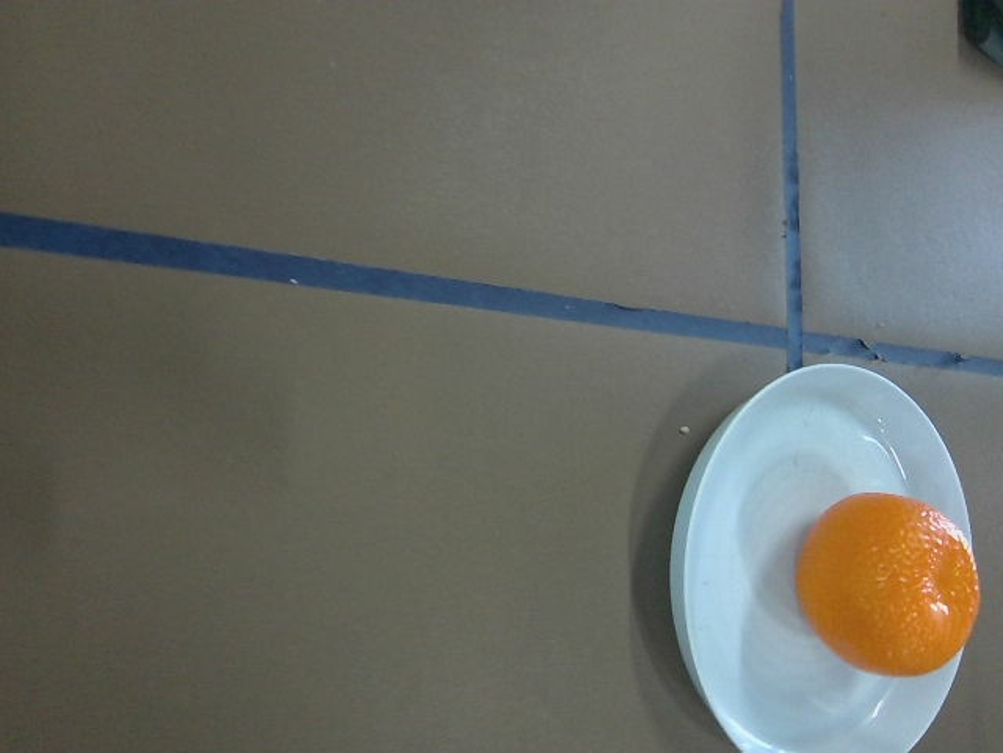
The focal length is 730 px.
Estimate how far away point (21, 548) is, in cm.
20.9
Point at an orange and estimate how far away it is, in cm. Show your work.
Pixel: (889, 585)
Opposite edges: (797, 566), (978, 602)
Apparent size = √((978 - 797)² + (602 - 566)²) = 185 px
Physical size ≈ 7.8 cm
Distance = focal length · physical size / apparent size = 730 · 7.8 / 185 = 30.8 cm
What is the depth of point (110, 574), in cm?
21.9
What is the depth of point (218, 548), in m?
0.233
